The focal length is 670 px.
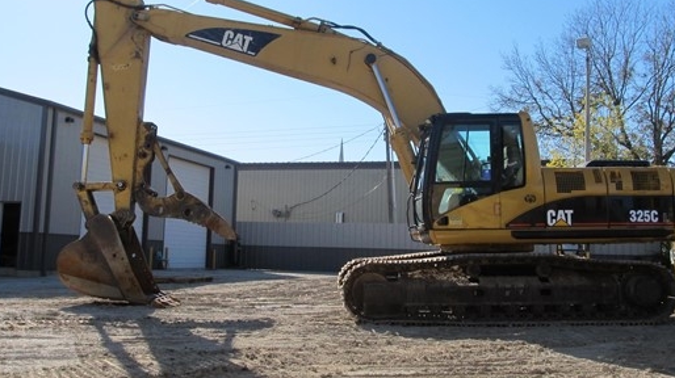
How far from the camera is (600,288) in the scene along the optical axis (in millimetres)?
9948

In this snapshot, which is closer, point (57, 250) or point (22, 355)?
point (22, 355)

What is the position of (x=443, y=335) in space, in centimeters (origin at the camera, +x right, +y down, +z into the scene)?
(139, 192, 888)

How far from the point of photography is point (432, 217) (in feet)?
31.9

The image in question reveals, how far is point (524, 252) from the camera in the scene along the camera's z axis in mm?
10147

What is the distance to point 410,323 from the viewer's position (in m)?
9.68

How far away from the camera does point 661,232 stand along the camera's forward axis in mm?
9899

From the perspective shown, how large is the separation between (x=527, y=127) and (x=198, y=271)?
66.4ft

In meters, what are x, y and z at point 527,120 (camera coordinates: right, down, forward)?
(2.80, -1.02, 9.90)

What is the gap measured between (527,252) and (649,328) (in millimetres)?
1950

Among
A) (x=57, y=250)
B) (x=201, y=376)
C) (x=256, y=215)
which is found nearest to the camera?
(x=201, y=376)

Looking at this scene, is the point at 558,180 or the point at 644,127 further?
the point at 644,127

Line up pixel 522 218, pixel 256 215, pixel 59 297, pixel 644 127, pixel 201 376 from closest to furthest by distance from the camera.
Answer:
pixel 201 376 < pixel 522 218 < pixel 59 297 < pixel 644 127 < pixel 256 215

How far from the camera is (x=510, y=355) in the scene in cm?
754

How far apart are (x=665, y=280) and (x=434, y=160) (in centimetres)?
392

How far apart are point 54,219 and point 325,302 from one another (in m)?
12.7

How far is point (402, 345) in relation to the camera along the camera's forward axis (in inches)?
317

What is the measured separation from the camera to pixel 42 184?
2163 centimetres

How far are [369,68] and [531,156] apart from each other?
2.92 metres

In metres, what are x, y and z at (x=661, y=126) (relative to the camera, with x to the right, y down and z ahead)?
(14.89, -2.87, 30.79)

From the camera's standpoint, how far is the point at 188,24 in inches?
431

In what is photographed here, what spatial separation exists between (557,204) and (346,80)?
150 inches
